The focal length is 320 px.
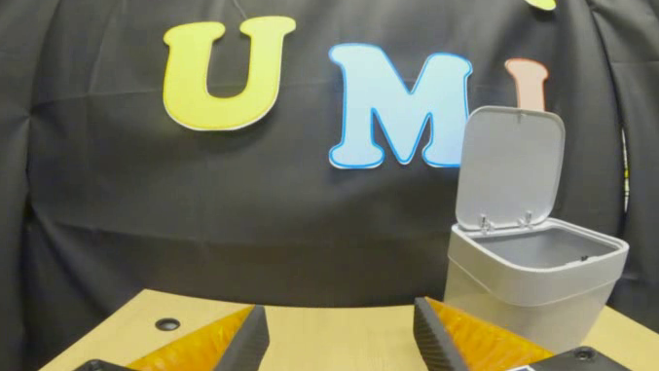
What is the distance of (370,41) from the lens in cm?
73.2

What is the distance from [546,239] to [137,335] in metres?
0.82

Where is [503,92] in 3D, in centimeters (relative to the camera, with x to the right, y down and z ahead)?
(51.9, -30.7, 78.3)

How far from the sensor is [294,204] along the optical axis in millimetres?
703

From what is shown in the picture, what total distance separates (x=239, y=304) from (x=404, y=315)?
15.90 inches

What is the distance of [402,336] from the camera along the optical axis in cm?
57.0

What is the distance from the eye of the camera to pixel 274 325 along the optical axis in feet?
2.03

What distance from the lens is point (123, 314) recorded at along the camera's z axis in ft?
1.86

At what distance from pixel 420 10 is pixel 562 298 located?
0.86 meters

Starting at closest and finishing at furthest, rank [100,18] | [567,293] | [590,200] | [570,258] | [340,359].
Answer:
1. [567,293]
2. [570,258]
3. [340,359]
4. [100,18]
5. [590,200]

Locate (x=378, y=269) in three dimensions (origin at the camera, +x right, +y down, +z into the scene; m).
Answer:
(0.118, 0.233, 0.730)

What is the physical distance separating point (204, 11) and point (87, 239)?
81.2 cm

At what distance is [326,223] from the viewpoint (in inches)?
28.01

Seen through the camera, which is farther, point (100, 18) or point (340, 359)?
point (100, 18)

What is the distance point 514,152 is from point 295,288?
599 mm

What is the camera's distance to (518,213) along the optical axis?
0.47 metres

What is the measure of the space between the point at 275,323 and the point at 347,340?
16.7 centimetres

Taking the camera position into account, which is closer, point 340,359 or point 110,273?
point 340,359

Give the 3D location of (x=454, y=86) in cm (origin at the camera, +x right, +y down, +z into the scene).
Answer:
(32.4, -29.0, 72.3)

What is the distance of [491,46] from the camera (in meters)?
0.76

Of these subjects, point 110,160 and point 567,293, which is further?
point 110,160

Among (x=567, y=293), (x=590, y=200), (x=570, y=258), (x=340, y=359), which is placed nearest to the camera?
(x=567, y=293)

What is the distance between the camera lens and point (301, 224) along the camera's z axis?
709mm
